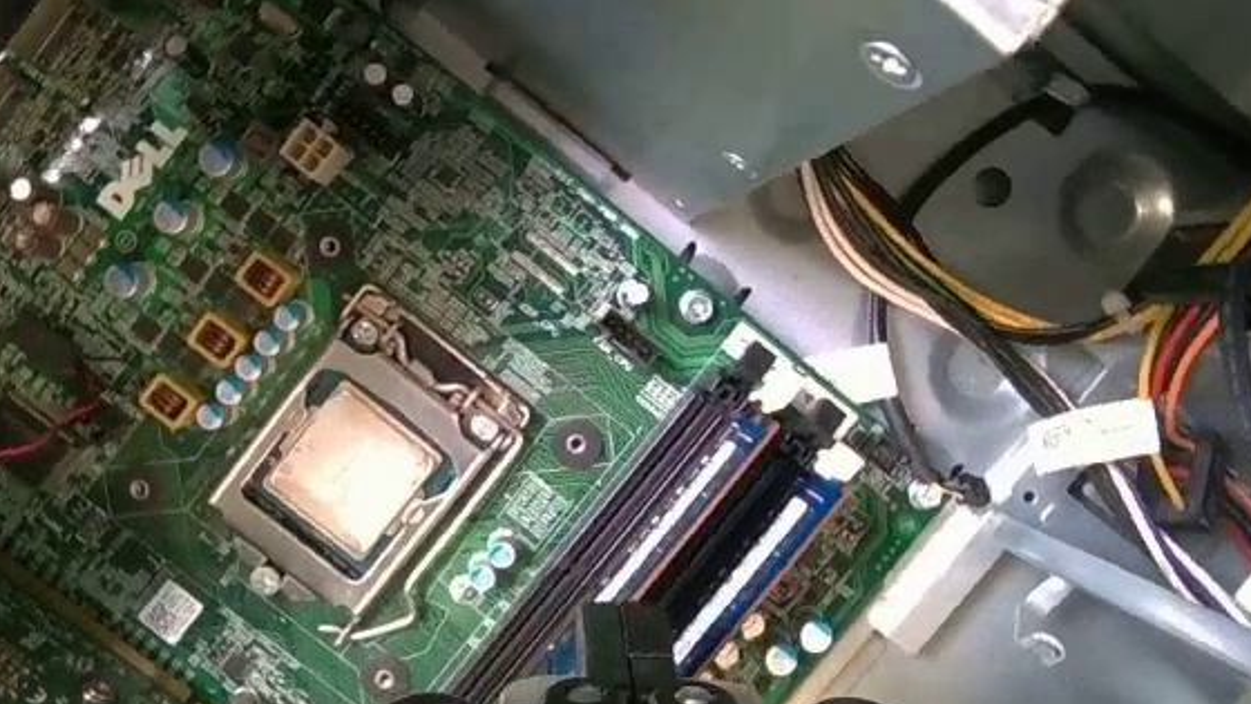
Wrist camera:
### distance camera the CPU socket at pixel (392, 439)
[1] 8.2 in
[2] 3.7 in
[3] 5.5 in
1

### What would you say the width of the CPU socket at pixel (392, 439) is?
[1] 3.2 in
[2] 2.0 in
2

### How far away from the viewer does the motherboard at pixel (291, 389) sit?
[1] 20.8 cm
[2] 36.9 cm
1

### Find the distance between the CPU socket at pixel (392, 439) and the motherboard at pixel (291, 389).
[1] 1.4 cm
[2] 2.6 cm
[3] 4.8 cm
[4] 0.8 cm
2

